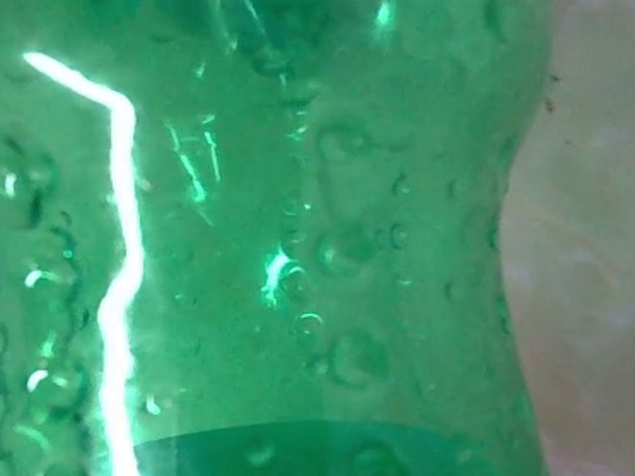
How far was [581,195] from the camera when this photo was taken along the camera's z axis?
0.552 ft

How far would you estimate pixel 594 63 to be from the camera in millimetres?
177

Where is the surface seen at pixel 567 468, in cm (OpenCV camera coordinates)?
(5.6, 5.1, 15.0)

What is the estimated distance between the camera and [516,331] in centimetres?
16.2

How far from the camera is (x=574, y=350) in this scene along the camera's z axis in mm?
158

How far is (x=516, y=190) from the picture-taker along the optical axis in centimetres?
17.2

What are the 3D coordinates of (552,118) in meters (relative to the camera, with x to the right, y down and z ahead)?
(0.058, -0.030, 0.176)

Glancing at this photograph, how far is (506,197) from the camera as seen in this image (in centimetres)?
17.2

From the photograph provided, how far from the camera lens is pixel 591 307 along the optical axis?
0.160 m

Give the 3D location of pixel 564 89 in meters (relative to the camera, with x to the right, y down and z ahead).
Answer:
(0.062, -0.037, 0.177)

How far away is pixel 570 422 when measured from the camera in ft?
0.502

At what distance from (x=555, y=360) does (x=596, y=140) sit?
2.18 inches

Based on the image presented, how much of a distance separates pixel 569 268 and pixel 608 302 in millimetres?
12

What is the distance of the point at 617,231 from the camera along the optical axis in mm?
164
